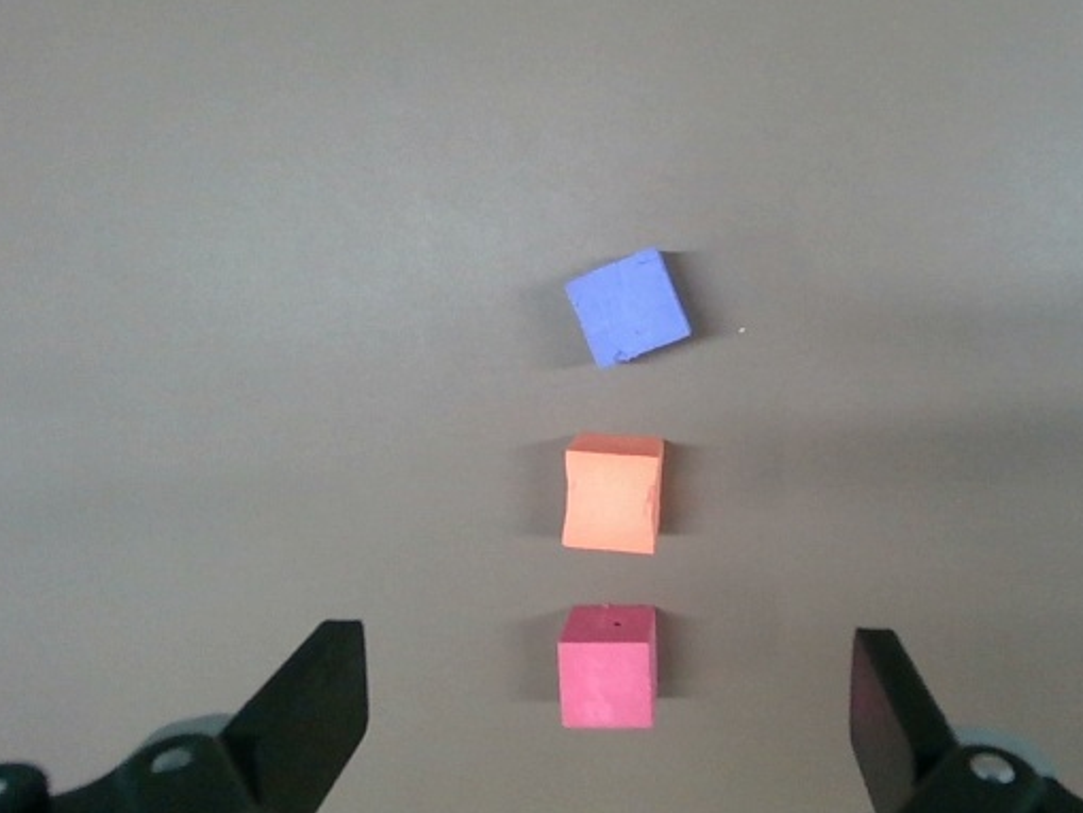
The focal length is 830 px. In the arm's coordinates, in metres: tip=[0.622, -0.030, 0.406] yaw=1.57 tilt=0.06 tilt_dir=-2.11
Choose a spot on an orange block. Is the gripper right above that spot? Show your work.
Orange block: at (615, 494)
Going straight down, the gripper lands at: (677, 417)
Error right in the image ≈ -0.038 m
Error up in the image ≈ -0.042 m
Image right, in the arm's axes = (cos(yaw), sin(yaw)) = (cos(1.57), sin(1.57)) = (0.001, 1.000)
Image up, in the arm's axes = (-sin(yaw), cos(yaw)) = (-1.000, 0.001)
Move = error right · image right + error up · image up = -0.038 · (0.001, 1.000) + (-0.042) · (-1.000, 0.001) = (0.042, -0.038) m
Target = tip + move = (0.622, -0.030) + (0.042, -0.038) = (0.664, -0.068) m
Distance to move = √(0.042² + (-0.038)²) = 0.057 m
Lined up (within 0.02 m)? 0.057 ≥ 0.02, so no
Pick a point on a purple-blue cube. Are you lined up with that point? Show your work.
Purple-blue cube: at (626, 305)
Going straight down, the gripper lands at: (677, 417)
Error right in the image ≈ -0.029 m
Error up in the image ≈ 0.077 m
Image right, in the arm's axes = (cos(yaw), sin(yaw)) = (cos(1.57), sin(1.57)) = (0.001, 1.000)
Image up, in the arm's axes = (-sin(yaw), cos(yaw)) = (-1.000, 0.001)
Move = error right · image right + error up · image up = -0.029 · (0.001, 1.000) + 0.077 · (-1.000, 0.001) = (-0.077, -0.029) m
Target = tip + move = (0.622, -0.030) + (-0.077, -0.029) = (0.545, -0.059) m
Distance to move = √((-0.077)² + (-0.029)²) = 0.082 m
Lined up (within 0.02 m)? 0.082 ≥ 0.02, so no
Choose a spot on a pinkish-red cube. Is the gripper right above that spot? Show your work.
Pinkish-red cube: at (607, 665)
Going straight down, the gripper lands at: (677, 417)
Error right in the image ≈ -0.046 m
Error up in the image ≈ -0.155 m
Image right, in the arm's axes = (cos(yaw), sin(yaw)) = (cos(1.57), sin(1.57)) = (0.001, 1.000)
Image up, in the arm's axes = (-sin(yaw), cos(yaw)) = (-1.000, 0.001)
Move = error right · image right + error up · image up = -0.046 · (0.001, 1.000) + (-0.155) · (-1.000, 0.001) = (0.155, -0.046) m
Target = tip + move = (0.622, -0.030) + (0.155, -0.046) = (0.777, -0.076) m
Distance to move = √(0.155² + (-0.046)²) = 0.162 m
Lined up (within 0.02 m)? 0.162 ≥ 0.02, so no
